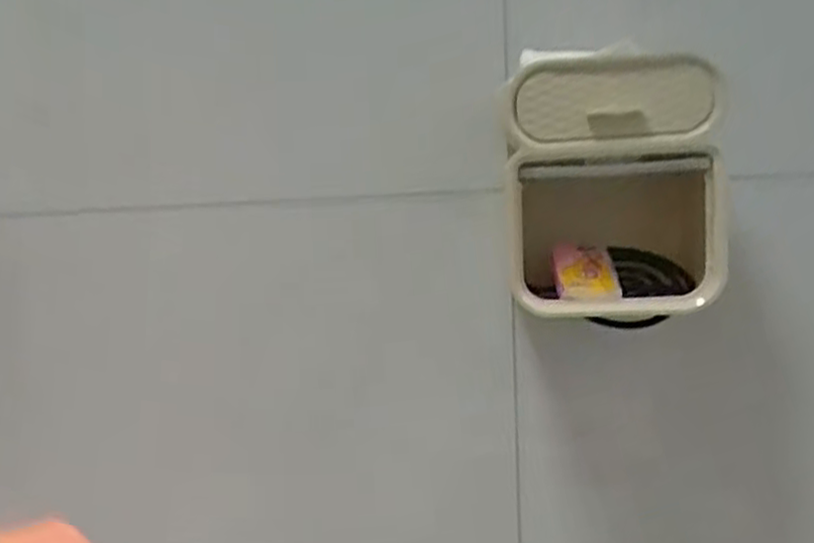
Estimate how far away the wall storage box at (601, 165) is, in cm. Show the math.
Edge pixels: (619, 43), (619, 321)
Physical size ≈ 24.5 cm
Apparent size = 321 - 43 = 278 px
Focal length ≈ 750 px
Distance from the camera = focal length * physical size / apparent size = 750 * 24.5 / 278 = 66.1 cm
